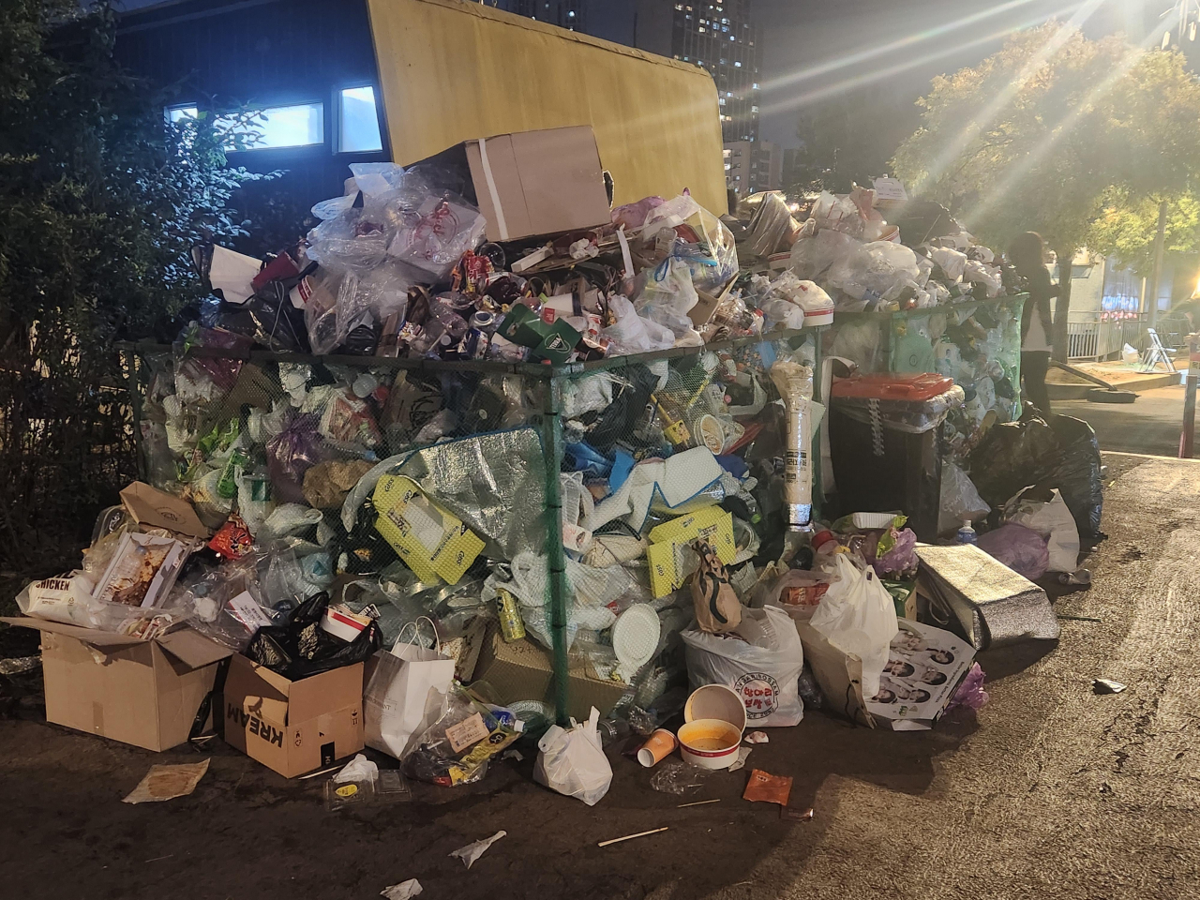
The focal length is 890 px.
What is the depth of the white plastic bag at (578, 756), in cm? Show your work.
Edge pixels: (592, 706), (592, 805)
Actual size ≈ 33.4 cm
Apparent size = 805 - 706 = 99 px
Distance = focal length × actual size / apparent size = 890 × 33.4 / 99 = 300.3 cm
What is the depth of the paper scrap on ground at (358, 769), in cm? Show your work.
Edge pixels: (333, 776), (378, 775)
Actual size ≈ 15.3 cm
Apparent size = √((378 - 333)² + (776 - 775)²) = 45 px
Distance = focal length × actual size / apparent size = 890 × 15.3 / 45 = 302.6 cm
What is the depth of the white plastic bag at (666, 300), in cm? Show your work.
Edge pixels: (677, 259), (677, 344)
Actual size ≈ 36.1 cm
Apparent size = 344 - 259 = 85 px
Distance = focal length × actual size / apparent size = 890 × 36.1 / 85 = 378.0 cm
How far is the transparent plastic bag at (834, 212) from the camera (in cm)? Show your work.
Edge pixels: (812, 207), (864, 222)
Actual size ≈ 32.1 cm
Apparent size = √((864 - 812)² + (222 - 207)²) = 54 px
Distance = focal length × actual size / apparent size = 890 × 32.1 / 54 = 529.1 cm
